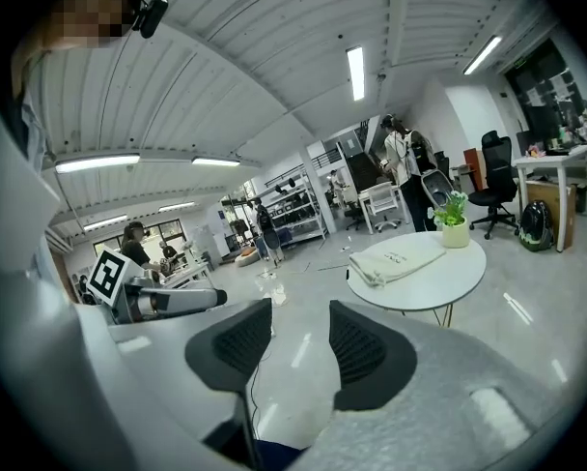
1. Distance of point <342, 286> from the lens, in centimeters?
153.0
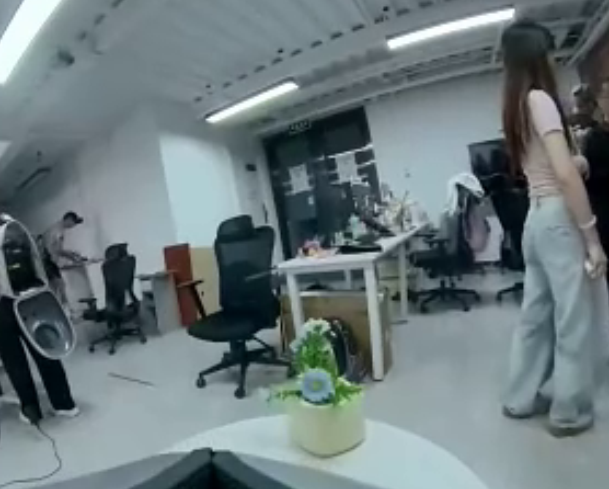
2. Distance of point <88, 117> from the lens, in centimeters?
342.5
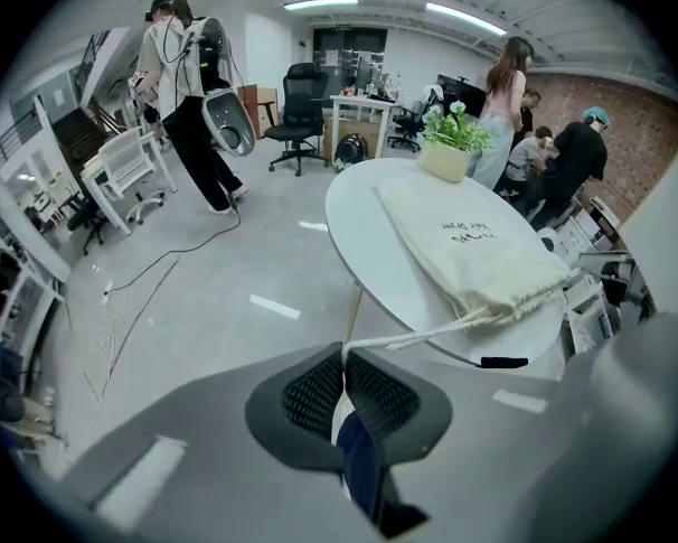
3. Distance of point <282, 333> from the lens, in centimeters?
75.5
